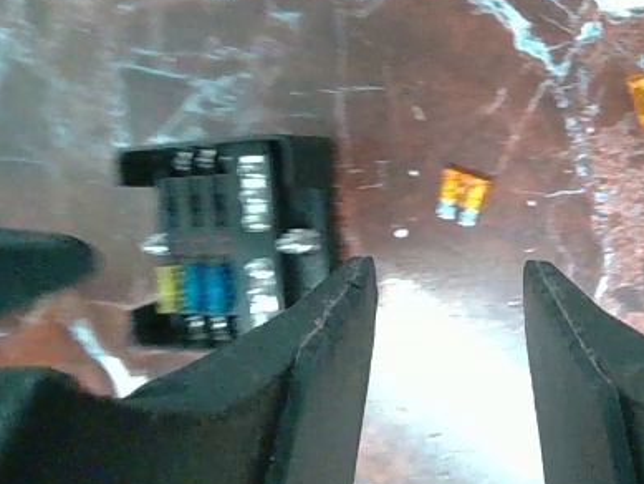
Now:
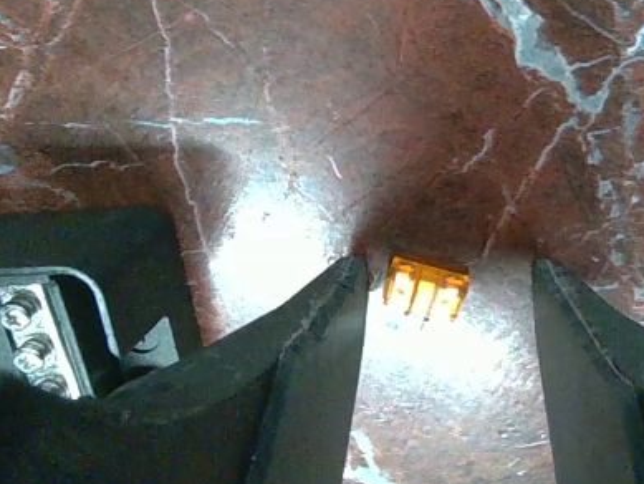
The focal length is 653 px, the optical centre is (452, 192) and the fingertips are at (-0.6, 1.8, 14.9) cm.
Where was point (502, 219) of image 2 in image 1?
[510, 144]
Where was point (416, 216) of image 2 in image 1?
[462, 142]
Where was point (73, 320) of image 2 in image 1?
[274, 172]
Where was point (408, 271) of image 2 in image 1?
[455, 178]
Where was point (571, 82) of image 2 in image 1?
[547, 57]
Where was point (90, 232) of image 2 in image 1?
[290, 135]
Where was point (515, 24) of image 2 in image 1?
[515, 27]
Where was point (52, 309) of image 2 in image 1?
[266, 170]
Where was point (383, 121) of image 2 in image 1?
[445, 85]
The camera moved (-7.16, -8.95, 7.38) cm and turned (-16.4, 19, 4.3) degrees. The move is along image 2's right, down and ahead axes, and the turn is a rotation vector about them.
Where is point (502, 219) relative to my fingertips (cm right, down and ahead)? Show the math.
In image 1: (510, 144)
Lens distortion: small
Without the rotation = (510, 144) rotated by (16.4, -19, -4.3) degrees = (273, -55)
Disparity in y = -55 - 219 = -274 px
Pixels from centre = -55 - 192 = -247 px
Depth = (focal length · move down - pixels from centre · move ahead) / disparity = (653 · (-8.95) - (-247) · 7.38) / (-274) = (-5844.35 - (-1822.86)) / (-274) = -4021.49 / (-274) = 14.7 cm
Right of the camera = (x - centre x) · depth / focal length = (502 - 452) · 14.7 / 653 = 1.1 cm
Down from the camera = (y - centre y) · depth / focal length = (219 - 192) · 14.7 / 653 = 0.6 cm
From the fingertips = (right, down, depth) - fingertips = (1.1, 0.6, 14.7) - (-0.6, 1.8, 14.9) = (1.7, -1.2, -0.2) cm
Between the fingers? maybe
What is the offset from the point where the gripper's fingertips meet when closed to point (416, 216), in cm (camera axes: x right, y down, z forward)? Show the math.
In image 1: (462, 142)
Lens distortion: small
Without the rotation = (462, 142) rotated by (16.4, -19, -4.3) degrees = (218, -58)
Disparity in y = -58 - 216 = -274 px
Pixels from centre = -58 - 192 = -250 px
Depth = (focal length · move down - pixels from centre · move ahead) / disparity = (653 · (-8.95) - (-250) · 7.38) / (-274) = (-5844.35 - (-1845)) / (-274) = -3999.35 / (-274) = 14.6 cm
Right of the camera = (x - centre x) · depth / focal length = (416 - 452) · 14.6 / 653 = -0.8 cm
Down from the camera = (y - centre y) · depth / focal length = (216 - 192) · 14.6 / 653 = 0.5 cm
From the fingertips = (right, down, depth) - fingertips = (-0.8, 0.5, 14.6) - (-0.6, 1.8, 14.9) = (-0.2, -1.3, -0.3) cm
Between the fingers? maybe
